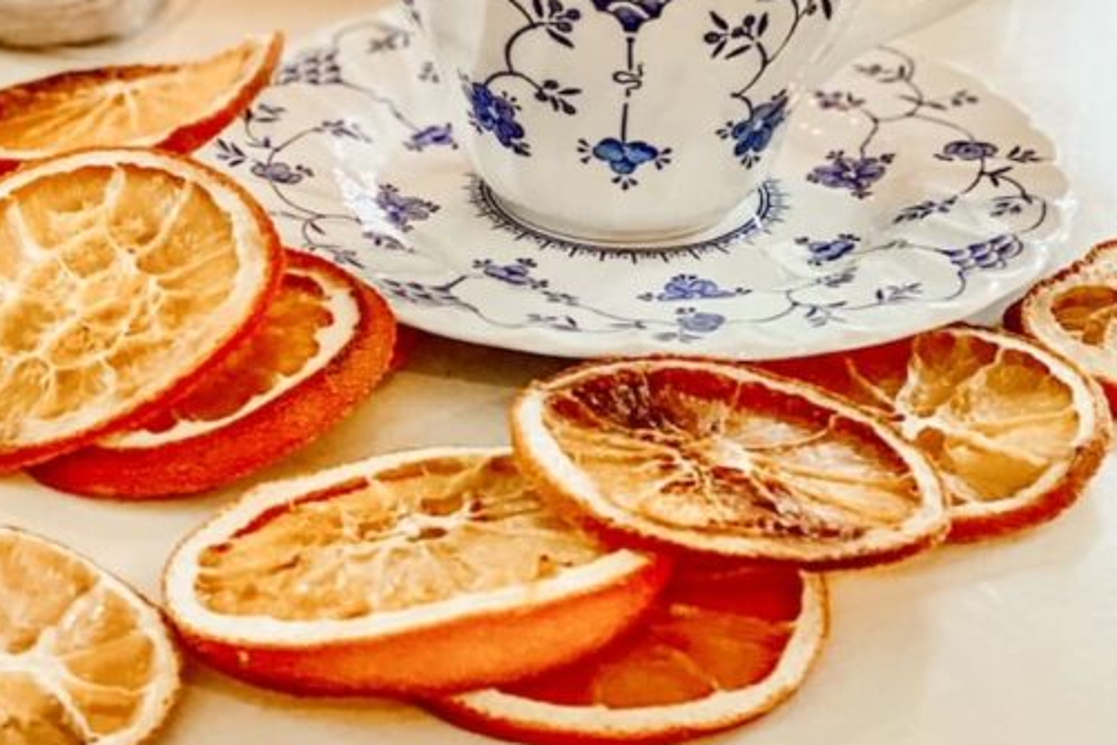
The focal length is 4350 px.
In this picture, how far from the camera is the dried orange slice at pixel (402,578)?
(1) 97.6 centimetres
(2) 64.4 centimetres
2
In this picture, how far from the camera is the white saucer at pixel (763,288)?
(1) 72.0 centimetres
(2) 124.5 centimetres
1
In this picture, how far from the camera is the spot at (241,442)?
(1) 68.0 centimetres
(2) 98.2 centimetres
1
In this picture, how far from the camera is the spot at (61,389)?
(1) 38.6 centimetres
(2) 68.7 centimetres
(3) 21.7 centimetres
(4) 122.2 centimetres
2
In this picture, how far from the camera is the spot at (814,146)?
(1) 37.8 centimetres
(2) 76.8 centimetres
2
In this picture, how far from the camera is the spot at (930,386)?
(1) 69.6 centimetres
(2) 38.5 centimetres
1
